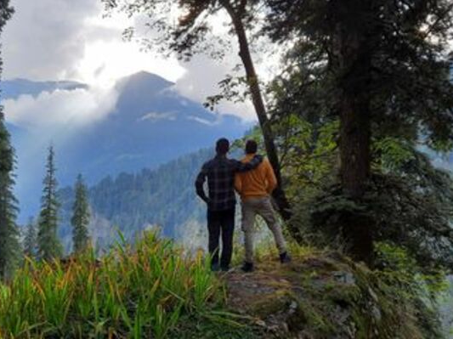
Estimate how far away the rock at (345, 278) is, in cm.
552.3
